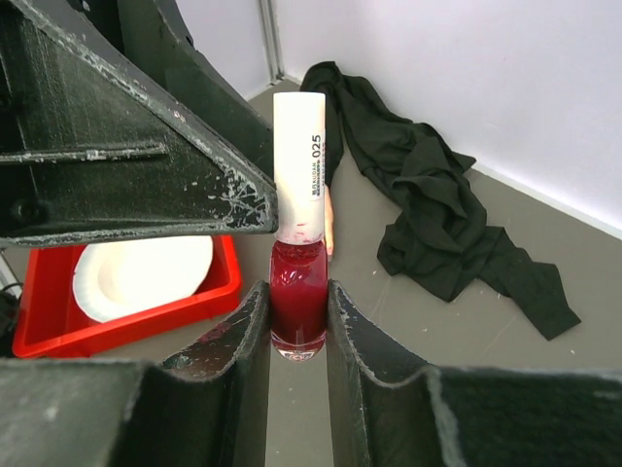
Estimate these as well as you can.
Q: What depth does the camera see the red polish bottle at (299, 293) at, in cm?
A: Estimated at 11.9 centimetres.
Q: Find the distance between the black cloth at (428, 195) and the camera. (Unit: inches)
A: I'd say 21.9 inches.
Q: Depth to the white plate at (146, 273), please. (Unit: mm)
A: 583 millimetres.
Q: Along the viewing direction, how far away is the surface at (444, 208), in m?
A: Estimated at 0.569 metres.
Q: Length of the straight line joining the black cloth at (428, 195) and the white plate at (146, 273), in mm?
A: roughly 441 millimetres
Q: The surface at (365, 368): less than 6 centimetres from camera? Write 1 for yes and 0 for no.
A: 0
